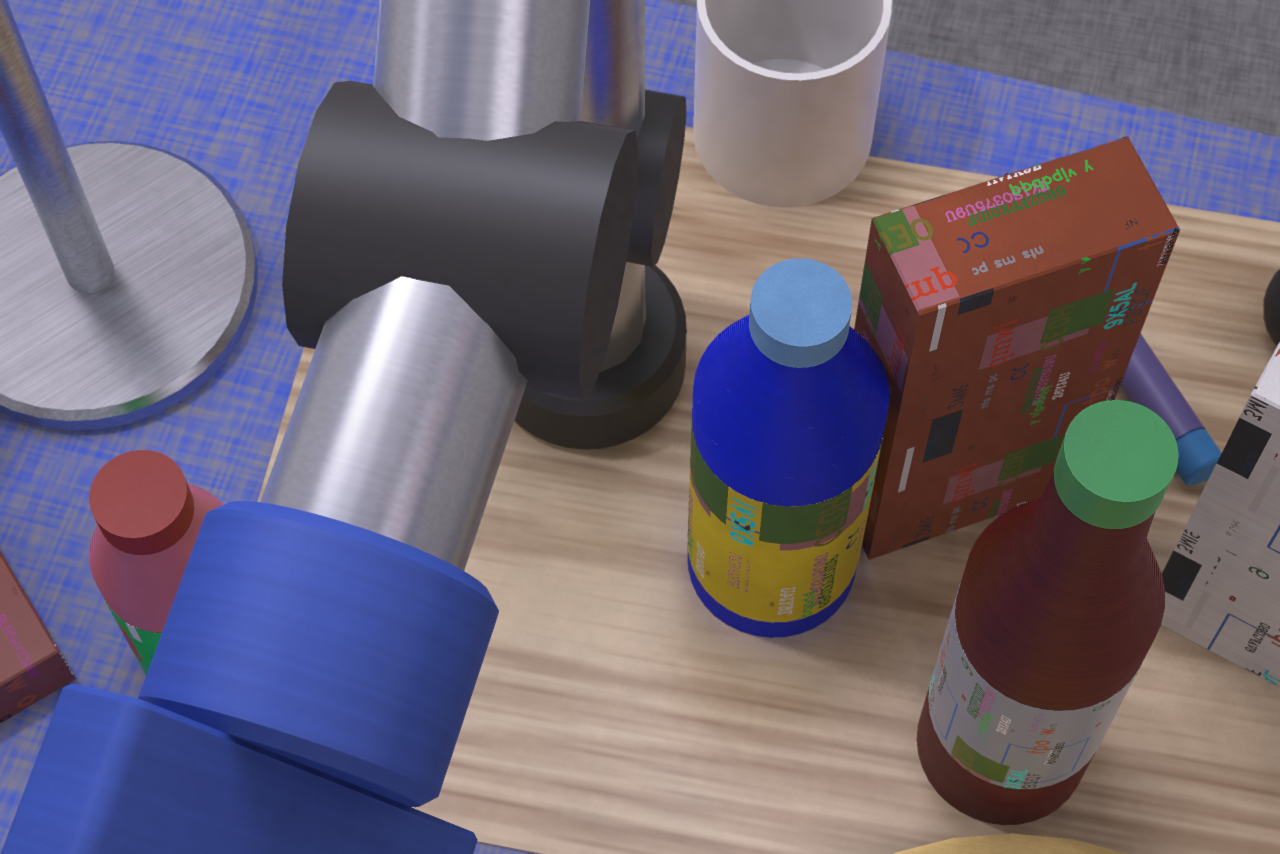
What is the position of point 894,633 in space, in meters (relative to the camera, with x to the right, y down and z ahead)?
(0.092, 0.075, 0.828)

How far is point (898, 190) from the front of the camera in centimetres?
91.4

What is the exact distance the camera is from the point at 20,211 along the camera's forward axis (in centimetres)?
89.7

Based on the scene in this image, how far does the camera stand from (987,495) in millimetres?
826

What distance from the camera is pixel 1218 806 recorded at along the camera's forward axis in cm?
79.8

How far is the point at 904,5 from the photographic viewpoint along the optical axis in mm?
1786

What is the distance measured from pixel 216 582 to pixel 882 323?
33.2cm

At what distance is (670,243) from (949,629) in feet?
0.800

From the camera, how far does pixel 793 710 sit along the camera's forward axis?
2.672ft

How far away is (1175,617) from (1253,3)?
1085 millimetres

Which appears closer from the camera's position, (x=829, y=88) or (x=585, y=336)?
(x=585, y=336)

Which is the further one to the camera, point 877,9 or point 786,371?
point 877,9

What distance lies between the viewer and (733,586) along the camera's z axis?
0.796 meters

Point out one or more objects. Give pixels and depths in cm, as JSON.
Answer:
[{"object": "box", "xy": [1003, 331], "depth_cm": 71.1}]

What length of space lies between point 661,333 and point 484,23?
1.286 feet

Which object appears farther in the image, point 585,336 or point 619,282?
point 619,282

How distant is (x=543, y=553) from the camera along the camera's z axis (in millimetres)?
843

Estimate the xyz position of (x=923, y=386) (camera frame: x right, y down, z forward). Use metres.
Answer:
(0.090, -0.013, 0.725)
